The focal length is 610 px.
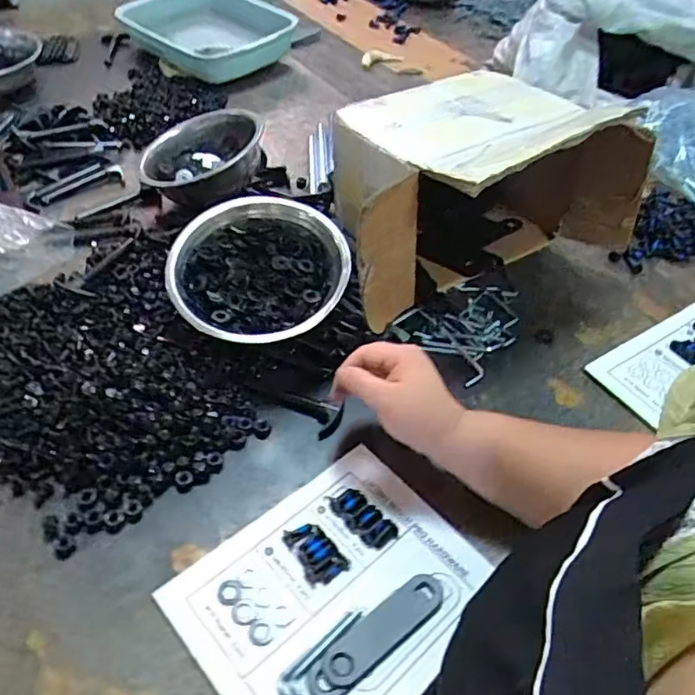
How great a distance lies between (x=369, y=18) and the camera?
1.402 metres

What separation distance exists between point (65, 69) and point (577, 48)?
890 millimetres

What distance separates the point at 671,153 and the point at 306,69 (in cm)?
68.3

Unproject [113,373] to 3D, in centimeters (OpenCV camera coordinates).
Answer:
(-22.6, 2.5, 58.5)

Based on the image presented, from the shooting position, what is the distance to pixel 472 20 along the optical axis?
4.604 feet

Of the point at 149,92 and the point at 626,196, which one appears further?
the point at 149,92

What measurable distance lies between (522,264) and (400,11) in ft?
3.175

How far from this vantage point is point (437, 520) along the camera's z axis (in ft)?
1.766

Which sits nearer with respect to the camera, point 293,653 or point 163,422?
point 293,653

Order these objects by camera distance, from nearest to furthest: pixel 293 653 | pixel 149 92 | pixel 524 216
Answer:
pixel 293 653 < pixel 524 216 < pixel 149 92

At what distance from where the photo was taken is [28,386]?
1.927 feet

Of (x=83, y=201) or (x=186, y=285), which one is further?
(x=83, y=201)

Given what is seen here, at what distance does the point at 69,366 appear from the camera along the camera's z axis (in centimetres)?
60.9

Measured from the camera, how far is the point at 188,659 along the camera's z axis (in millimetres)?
457

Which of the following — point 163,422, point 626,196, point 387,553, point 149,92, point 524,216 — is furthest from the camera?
point 149,92

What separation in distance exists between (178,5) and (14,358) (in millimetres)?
951

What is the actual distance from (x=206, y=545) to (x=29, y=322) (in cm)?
33.3

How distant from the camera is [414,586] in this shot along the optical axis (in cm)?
49.4

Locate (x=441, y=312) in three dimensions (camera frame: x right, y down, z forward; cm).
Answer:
(11.1, -4.1, 71.1)

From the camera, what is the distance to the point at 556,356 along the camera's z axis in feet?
2.244

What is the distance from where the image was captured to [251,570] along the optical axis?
502 mm

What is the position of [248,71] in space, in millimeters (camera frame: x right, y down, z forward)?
(-194, -542, 1191)

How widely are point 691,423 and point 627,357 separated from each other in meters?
0.386
